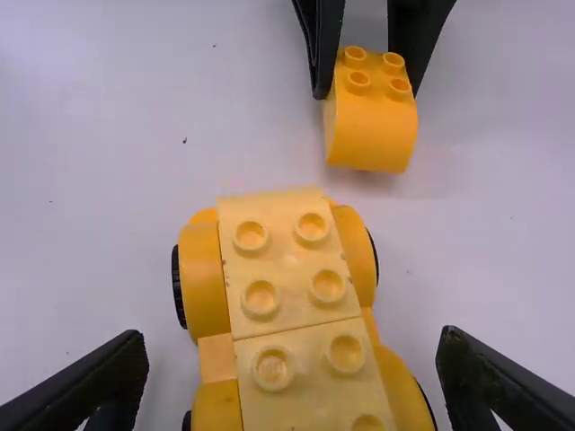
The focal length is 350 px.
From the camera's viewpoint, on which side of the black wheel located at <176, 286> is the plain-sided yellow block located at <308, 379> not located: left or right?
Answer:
left
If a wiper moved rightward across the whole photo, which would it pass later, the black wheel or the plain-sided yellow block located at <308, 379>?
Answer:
the plain-sided yellow block
